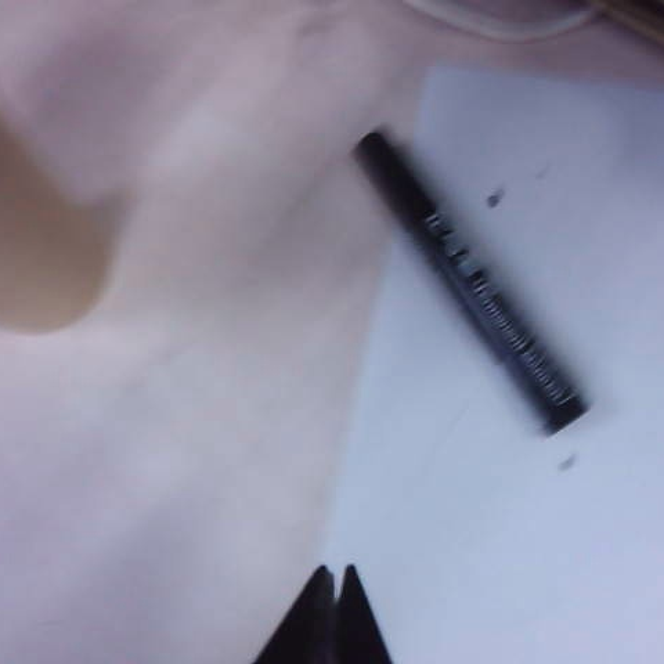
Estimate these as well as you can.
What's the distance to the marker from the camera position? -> 23.5 cm.
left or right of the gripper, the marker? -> Right.
